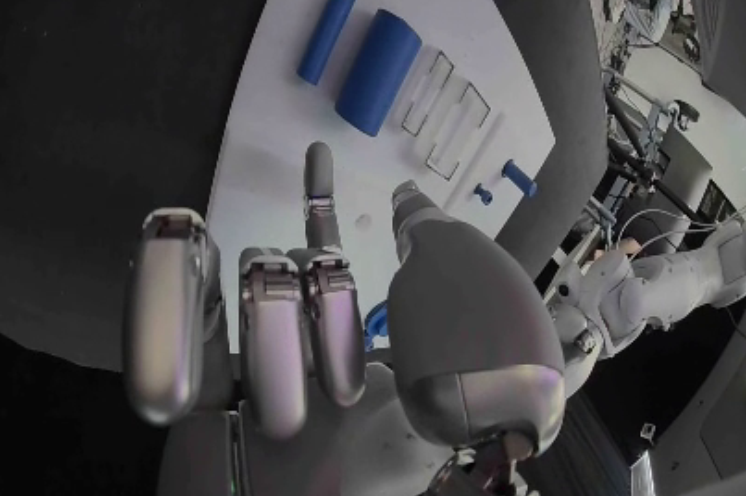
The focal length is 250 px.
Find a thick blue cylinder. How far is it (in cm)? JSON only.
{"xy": [389, 49], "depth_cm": 13.2}
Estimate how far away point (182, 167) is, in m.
0.15
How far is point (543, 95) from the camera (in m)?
0.25
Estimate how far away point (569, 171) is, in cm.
39.2
